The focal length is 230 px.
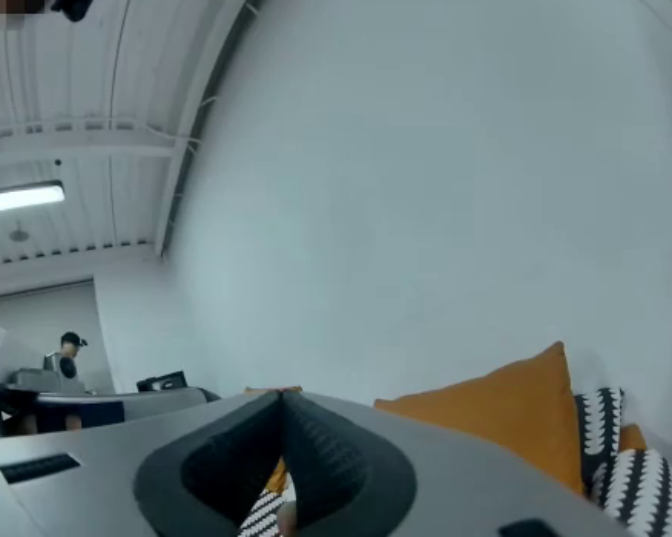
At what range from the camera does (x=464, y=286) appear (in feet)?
1.975

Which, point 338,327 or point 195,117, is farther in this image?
point 195,117

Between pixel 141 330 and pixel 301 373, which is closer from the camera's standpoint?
pixel 301 373

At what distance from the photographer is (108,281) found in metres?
2.257

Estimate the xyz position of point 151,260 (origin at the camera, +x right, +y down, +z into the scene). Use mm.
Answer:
(-2742, -158, 2798)

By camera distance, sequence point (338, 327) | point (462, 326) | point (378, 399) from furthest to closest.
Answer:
point (338, 327) > point (378, 399) > point (462, 326)

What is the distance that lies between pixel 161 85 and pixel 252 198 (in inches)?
49.42

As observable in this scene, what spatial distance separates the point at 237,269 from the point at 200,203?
0.838m

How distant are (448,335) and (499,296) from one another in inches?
6.80

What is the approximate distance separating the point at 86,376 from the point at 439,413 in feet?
12.233

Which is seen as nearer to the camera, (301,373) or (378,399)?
(378,399)

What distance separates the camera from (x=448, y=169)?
1.931ft

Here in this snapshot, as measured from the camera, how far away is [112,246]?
2415 millimetres

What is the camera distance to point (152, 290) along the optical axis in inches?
104.51

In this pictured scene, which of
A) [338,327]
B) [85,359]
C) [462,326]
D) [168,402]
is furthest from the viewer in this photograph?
[85,359]

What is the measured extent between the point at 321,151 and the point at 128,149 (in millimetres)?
1693

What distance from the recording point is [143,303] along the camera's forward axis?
2.506 metres

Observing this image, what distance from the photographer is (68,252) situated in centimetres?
191.1

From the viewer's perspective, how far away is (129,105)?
112.4cm

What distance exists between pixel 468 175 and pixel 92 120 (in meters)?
2.353

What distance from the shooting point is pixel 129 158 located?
1511 mm

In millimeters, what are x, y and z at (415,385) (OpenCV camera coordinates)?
(265, 370, 706)

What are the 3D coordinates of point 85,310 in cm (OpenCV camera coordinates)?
(-335.6, 55.5, 200.1)
